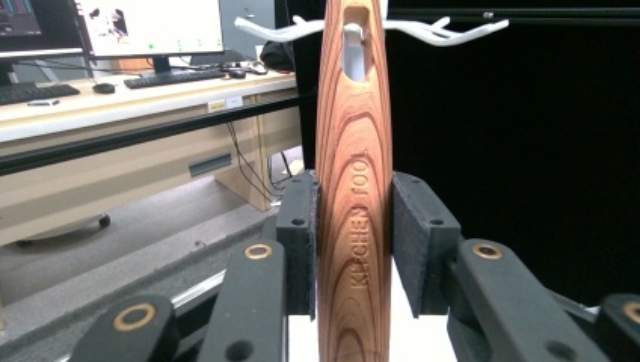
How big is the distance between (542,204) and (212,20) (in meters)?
1.613

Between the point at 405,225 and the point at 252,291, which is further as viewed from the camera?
the point at 405,225

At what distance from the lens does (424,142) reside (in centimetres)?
118.0

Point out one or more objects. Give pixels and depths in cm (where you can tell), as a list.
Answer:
- wooden utensil [355, 211]: 9.6 cm
- hooks [273, 33]

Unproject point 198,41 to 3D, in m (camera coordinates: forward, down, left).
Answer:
(1.608, -0.690, 0.600)

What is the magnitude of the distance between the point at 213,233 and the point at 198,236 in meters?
0.074

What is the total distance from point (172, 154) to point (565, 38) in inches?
54.94

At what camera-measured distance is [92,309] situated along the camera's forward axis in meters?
1.244

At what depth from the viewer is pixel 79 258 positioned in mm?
1489

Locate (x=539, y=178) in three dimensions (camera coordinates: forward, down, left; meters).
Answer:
(0.956, -0.008, -0.645)

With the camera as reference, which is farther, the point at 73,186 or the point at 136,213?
the point at 136,213

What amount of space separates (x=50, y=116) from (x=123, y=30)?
1.801 ft

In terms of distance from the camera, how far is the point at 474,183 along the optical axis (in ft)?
3.606

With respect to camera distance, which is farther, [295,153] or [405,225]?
[295,153]

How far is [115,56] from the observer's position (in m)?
1.406

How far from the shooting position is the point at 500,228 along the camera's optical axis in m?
1.085

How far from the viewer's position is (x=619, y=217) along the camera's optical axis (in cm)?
86.3

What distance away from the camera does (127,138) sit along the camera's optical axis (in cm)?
95.7
